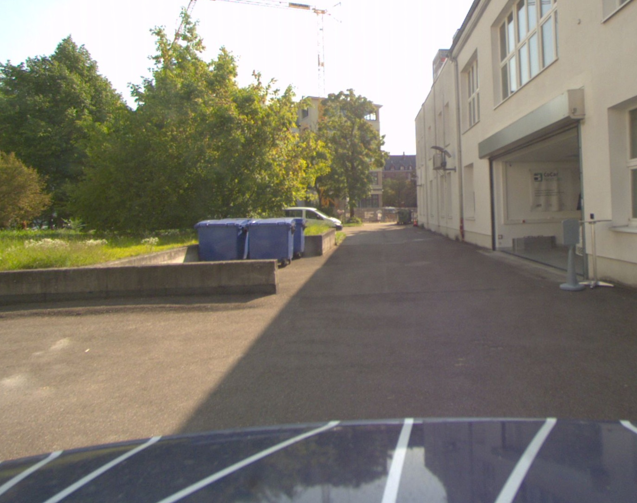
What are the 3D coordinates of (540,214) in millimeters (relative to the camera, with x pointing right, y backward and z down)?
(7699, -13206, -1219)

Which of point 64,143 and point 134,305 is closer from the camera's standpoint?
point 134,305

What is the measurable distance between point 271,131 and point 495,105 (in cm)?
987

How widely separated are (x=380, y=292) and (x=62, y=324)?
4.97 metres

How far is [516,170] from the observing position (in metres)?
13.1

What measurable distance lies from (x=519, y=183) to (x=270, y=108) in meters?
9.87

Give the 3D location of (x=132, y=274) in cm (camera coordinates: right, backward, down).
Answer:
(-296, -801, 34)

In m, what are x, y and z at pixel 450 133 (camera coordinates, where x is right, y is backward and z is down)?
(6.46, -19.00, -5.66)

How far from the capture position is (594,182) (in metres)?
6.77

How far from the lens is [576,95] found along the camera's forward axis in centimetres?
713

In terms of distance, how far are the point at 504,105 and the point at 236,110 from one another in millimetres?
9515

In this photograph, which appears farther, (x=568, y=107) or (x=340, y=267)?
(x=340, y=267)

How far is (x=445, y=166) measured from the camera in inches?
713

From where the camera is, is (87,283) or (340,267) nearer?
(87,283)

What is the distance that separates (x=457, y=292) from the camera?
25.8 feet

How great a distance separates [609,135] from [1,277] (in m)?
10.6

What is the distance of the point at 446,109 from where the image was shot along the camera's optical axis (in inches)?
794

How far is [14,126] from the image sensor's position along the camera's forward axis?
28.9 meters

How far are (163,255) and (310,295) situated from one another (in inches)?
191

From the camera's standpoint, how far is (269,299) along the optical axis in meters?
7.52

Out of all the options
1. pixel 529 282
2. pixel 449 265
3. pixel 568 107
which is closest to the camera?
pixel 568 107

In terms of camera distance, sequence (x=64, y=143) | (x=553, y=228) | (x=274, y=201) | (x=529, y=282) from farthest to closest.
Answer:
(x=64, y=143) → (x=274, y=201) → (x=553, y=228) → (x=529, y=282)

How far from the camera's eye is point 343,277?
10799 mm
